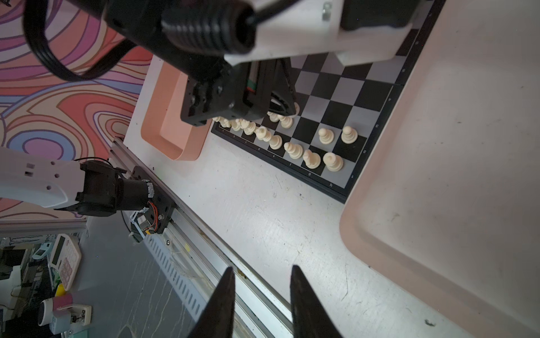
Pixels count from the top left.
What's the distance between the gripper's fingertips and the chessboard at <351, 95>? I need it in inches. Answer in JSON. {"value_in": 8.0}
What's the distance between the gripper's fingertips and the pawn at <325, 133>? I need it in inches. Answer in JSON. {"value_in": 6.4}
